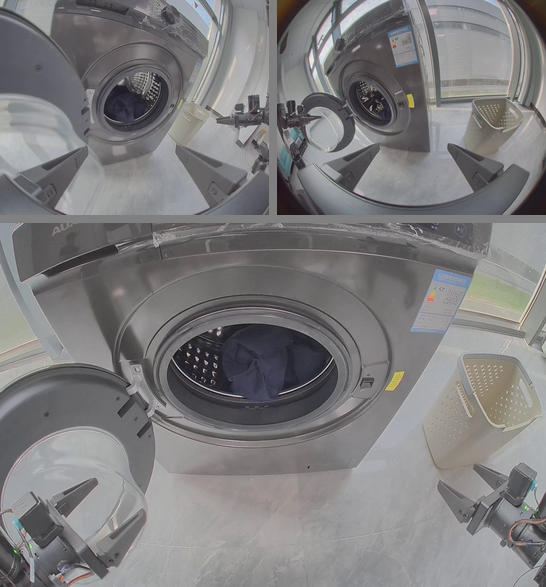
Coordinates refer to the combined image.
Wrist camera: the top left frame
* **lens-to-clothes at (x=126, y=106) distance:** 496 mm
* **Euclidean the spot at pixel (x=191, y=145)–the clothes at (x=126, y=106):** 882 mm
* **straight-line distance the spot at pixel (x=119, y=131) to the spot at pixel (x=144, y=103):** 252 mm
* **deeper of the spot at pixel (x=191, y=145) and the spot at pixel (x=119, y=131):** the spot at pixel (x=191, y=145)
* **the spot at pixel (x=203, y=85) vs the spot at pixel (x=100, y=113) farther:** the spot at pixel (x=203, y=85)
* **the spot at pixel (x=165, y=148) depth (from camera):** 798 mm
